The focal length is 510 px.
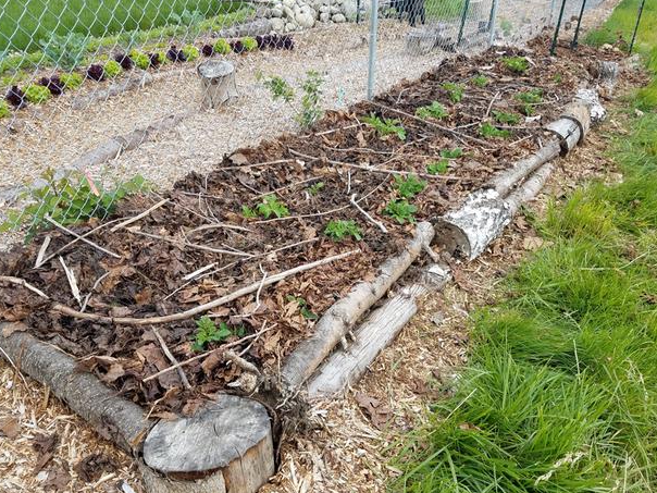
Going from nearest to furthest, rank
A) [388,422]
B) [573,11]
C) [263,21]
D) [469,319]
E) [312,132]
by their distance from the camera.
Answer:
[388,422]
[469,319]
[312,132]
[263,21]
[573,11]

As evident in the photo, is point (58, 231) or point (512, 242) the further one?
point (512, 242)

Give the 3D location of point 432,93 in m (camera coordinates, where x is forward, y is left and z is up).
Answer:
(5.20, -1.03, 1.53)

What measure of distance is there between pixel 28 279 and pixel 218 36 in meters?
5.74

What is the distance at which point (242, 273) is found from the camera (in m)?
2.42

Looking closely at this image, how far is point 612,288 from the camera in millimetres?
2586

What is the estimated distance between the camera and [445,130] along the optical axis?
430 centimetres

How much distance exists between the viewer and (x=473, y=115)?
4647 mm

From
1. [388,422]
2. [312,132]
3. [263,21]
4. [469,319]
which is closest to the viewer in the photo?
[388,422]

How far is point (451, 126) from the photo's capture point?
442cm

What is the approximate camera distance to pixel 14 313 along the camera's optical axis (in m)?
2.08

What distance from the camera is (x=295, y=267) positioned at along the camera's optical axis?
2.50 metres

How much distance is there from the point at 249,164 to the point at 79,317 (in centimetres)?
170

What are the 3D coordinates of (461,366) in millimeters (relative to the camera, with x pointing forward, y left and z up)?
(2319, -599, -539)

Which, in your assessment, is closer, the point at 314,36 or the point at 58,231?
the point at 58,231

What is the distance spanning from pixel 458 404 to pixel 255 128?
332 centimetres

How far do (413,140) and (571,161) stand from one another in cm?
150

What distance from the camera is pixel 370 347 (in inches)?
89.4

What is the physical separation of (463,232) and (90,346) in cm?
202

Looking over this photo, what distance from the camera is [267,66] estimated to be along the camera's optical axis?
6.40m

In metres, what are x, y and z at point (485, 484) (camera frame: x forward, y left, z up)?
(1.75, -0.53, -0.81)

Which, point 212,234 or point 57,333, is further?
point 212,234

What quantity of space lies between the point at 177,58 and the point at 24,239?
3741mm
